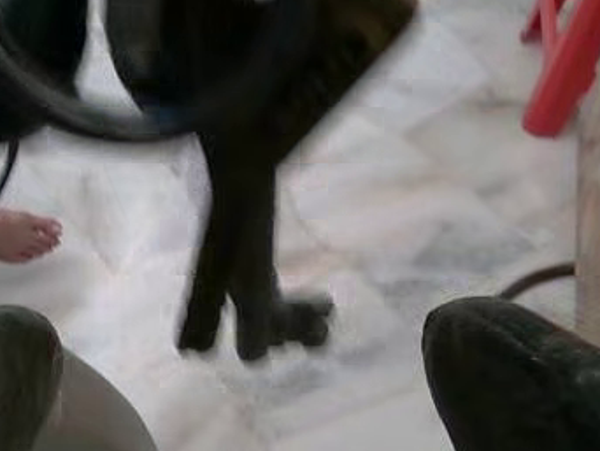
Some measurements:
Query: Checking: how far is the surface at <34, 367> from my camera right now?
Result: Roughly 9.0cm.
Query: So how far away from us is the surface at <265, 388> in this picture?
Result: Roughly 95.7cm.
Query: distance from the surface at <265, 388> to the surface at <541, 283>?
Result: Roughly 38.8cm.
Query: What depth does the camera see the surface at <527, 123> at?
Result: Roughly 131.4cm.
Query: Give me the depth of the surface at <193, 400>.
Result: Roughly 94.1cm.
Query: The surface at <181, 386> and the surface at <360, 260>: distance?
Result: Roughly 34.4cm.
